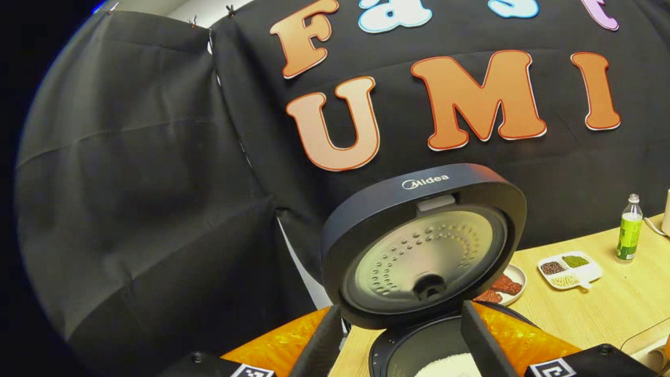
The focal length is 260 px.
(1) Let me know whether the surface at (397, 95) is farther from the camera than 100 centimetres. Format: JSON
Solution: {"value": false}
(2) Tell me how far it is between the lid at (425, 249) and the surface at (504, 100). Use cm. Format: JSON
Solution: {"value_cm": 60.3}
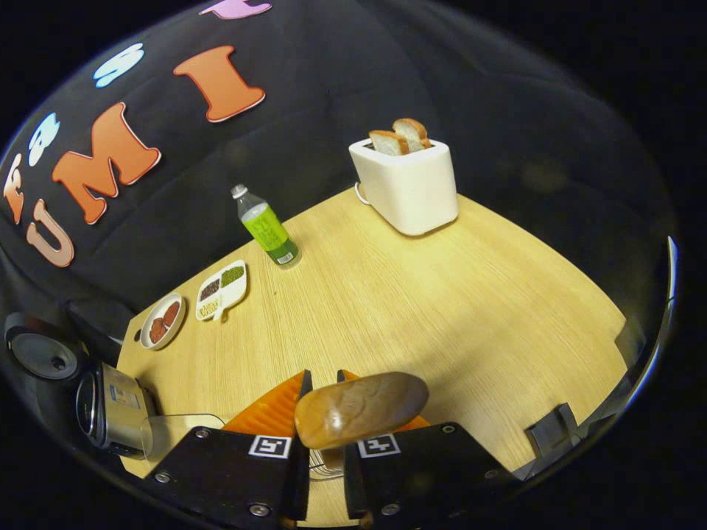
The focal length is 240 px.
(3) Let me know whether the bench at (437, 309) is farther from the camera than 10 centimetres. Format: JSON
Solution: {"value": true}
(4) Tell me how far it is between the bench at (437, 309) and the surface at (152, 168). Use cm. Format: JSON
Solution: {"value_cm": 75.0}
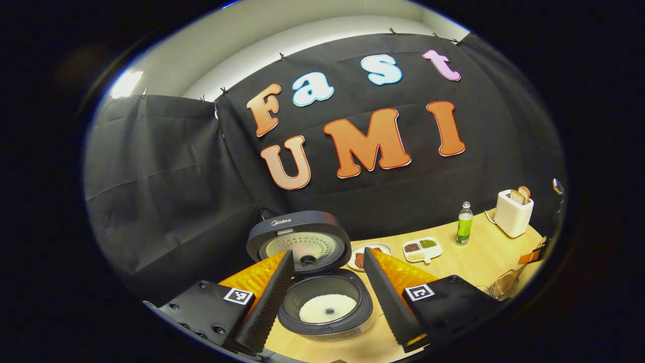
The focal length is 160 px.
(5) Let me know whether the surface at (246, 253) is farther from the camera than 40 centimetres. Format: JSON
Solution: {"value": true}
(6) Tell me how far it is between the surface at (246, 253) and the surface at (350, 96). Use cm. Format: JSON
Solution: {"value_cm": 116.4}
